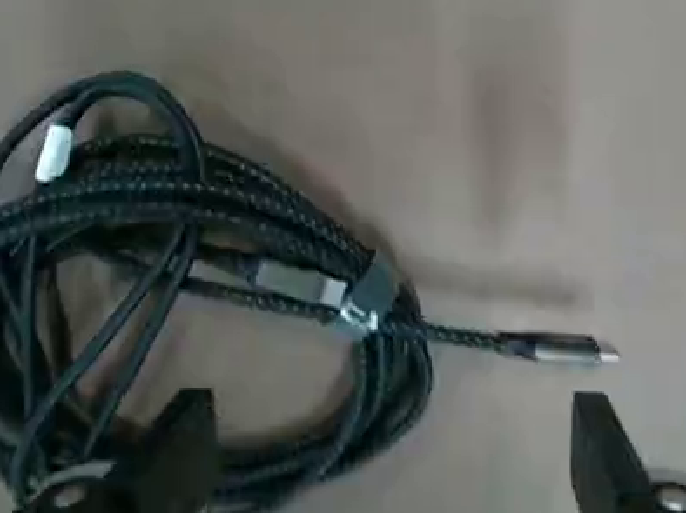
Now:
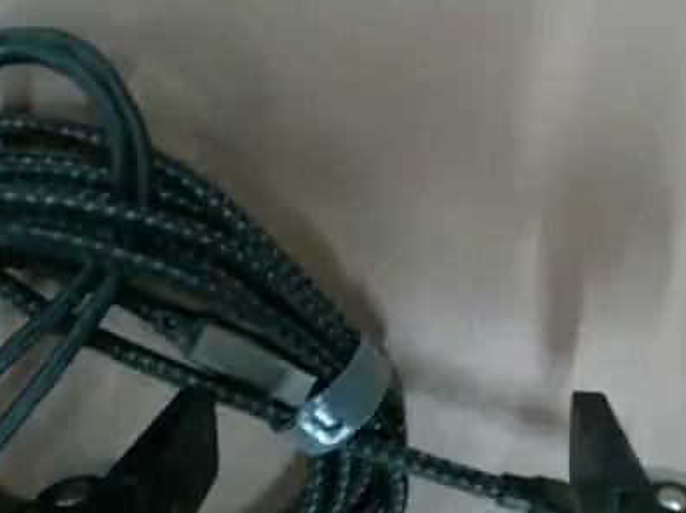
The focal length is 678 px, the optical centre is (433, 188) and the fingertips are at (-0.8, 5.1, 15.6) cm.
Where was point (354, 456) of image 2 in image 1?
[385, 335]
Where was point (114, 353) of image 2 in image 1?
[202, 292]
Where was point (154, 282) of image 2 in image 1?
[220, 238]
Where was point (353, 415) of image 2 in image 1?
[378, 305]
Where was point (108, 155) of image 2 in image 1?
[175, 152]
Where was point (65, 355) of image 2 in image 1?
[165, 304]
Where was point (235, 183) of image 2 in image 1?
[265, 155]
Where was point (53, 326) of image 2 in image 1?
[154, 282]
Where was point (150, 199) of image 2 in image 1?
[208, 178]
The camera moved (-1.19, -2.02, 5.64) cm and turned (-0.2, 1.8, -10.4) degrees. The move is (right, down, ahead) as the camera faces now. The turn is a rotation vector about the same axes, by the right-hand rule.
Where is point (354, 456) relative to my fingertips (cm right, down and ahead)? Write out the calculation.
Same point in image 1: (385, 335)
Lens distortion: small
Without the rotation = (385, 335) rotated by (0.2, -1.8, 10.4) degrees = (338, 320)
Disparity in y = 320 - 456 = -136 px
Pixels from centre = 320 - 188 = 132 px
Depth = (focal length * move down - pixels from centre * move ahead) / disparity = (678 * (-2.02) - 132 * 5.64) / (-136) = (-1369.56 - 744.48) / (-136) = -2114.04 / (-136) = 15.5 cm
Right of the camera = (x - centre x) * depth / focal length = (354 - 433) * 15.5 / 678 = -1.8 cm
Down from the camera = (y - centre y) * depth / focal length = (456 - 188) * 15.5 / 678 = 6.1 cm
From the fingertips = (right, down, depth) - fingertips = (-1.8, 6.1, 15.5) - (-0.8, 5.1, 15.6) = (-1.0, 1.0, -0.1) cm
If I closed now, would that point be between the fingertips? maybe
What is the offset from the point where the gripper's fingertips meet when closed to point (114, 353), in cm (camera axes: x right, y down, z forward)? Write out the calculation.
Same point in image 1: (202, 292)
Lens distortion: small
Without the rotation = (202, 292) rotated by (0.2, -1.8, 10.4) degrees = (163, 245)
Disparity in y = 245 - 353 = -108 px
Pixels from centre = 245 - 188 = 57 px
Depth = (focal length * move down - pixels from centre * move ahead) / disparity = (678 * (-2.02) - 57 * 5.64) / (-108) = (-1369.56 - 321.48) / (-108) = -1691.04 / (-108) = 15.7 cm
Right of the camera = (x - centre x) * depth / focal length = (114 - 433) * 15.7 / 678 = -7.4 cm
Down from the camera = (y - centre y) * depth / focal length = (353 - 188) * 15.7 / 678 = 3.8 cm
From the fingertips = (right, down, depth) - fingertips = (-7.4, 3.8, 15.7) - (-0.8, 5.1, 15.6) = (-6.6, -1.3, 0.1) cm
If I closed now, would that point be between the fingertips? no
